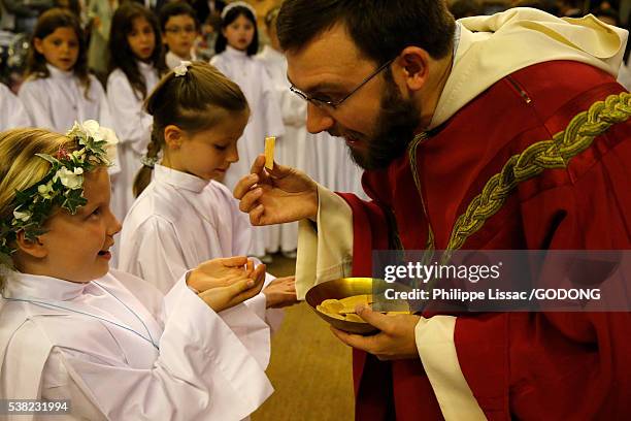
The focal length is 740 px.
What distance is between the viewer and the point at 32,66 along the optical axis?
5.38 meters

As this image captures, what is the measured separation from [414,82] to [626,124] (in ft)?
1.56

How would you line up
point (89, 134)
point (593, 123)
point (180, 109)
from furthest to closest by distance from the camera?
1. point (180, 109)
2. point (89, 134)
3. point (593, 123)

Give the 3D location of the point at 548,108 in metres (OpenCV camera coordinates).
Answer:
(0.50, -0.22, 1.58)

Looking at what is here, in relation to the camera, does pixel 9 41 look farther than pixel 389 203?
Yes

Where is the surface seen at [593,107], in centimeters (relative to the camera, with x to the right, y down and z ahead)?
(58, -21, 153)

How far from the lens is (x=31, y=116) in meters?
5.21

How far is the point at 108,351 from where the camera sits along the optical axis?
1.83 metres

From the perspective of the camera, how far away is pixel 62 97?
533 centimetres

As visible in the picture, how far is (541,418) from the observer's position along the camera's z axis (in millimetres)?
1556

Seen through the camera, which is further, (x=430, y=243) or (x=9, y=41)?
(x=9, y=41)

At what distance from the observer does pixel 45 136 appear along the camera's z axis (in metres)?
1.87

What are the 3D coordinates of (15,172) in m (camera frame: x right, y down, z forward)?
(-0.72, -0.09, 1.78)

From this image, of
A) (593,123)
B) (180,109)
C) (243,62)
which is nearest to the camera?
(593,123)

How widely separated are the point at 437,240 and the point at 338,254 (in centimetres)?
39

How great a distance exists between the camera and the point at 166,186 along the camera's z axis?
2787mm

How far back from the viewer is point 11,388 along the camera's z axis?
68.0 inches

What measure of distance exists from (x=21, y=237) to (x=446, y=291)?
3.43ft

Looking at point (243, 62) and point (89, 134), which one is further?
point (243, 62)

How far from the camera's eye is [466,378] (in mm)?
1611

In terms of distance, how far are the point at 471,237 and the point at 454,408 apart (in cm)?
39

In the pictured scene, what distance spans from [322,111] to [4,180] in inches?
30.9

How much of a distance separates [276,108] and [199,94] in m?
3.35
